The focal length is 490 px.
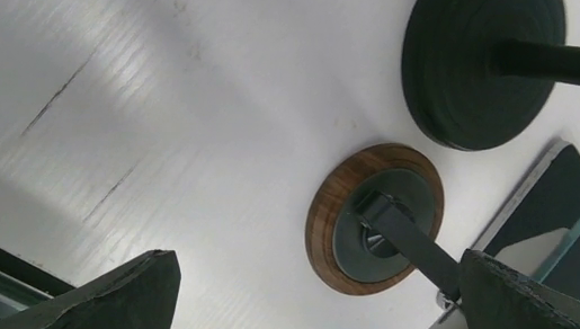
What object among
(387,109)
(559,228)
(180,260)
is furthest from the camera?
(559,228)

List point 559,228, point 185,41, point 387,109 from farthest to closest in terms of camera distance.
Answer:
1. point 559,228
2. point 387,109
3. point 185,41

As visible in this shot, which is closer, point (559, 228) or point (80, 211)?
point (80, 211)

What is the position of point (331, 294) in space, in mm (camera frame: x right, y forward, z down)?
(25, 289, 78)

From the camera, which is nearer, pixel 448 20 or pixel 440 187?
pixel 448 20

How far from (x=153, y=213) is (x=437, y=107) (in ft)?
0.519

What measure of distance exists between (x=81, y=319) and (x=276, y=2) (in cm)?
17.2

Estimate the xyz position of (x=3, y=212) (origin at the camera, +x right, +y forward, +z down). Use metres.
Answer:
(-0.116, 0.204, 0.020)

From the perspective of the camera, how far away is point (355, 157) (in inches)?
10.42

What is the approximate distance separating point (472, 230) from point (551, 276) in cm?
10.2

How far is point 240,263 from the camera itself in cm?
25.7

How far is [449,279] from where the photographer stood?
238 mm

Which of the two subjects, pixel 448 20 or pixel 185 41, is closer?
pixel 185 41

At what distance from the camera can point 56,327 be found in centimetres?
8.7

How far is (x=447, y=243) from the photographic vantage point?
1.041ft

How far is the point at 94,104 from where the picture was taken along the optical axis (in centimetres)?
20.7

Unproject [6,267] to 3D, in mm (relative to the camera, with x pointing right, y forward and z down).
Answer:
(-120, 211, 44)

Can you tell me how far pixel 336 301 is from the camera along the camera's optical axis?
292mm

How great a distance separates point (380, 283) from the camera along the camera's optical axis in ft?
0.956

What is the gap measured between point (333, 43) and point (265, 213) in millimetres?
92

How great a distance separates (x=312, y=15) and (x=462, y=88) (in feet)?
0.314

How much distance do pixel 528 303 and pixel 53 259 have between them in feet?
0.644

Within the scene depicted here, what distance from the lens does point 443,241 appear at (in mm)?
316
